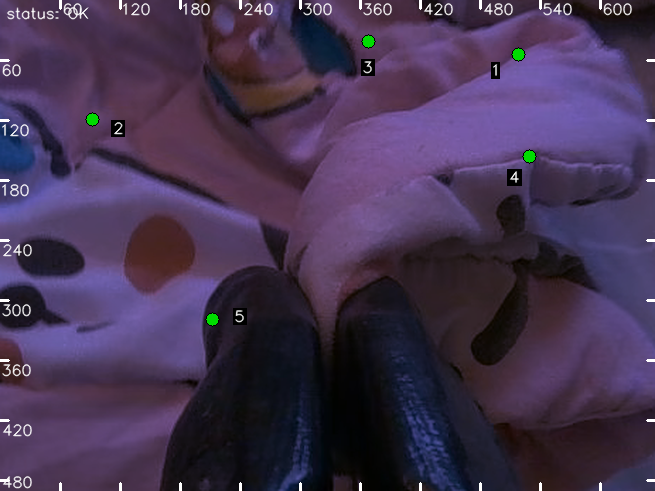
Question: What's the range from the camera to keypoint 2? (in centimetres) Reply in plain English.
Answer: Estimated at 23.2cm.

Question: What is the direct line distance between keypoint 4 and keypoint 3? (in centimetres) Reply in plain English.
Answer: Best guess: 14.7cm.

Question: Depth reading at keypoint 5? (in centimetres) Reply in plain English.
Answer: About 8.3cm.

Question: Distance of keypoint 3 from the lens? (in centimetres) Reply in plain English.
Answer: About 24.6cm from the camera.

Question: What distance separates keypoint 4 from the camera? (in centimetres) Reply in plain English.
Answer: About 11.9cm.

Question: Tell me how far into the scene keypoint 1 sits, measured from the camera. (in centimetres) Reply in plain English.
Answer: 20.8cm.

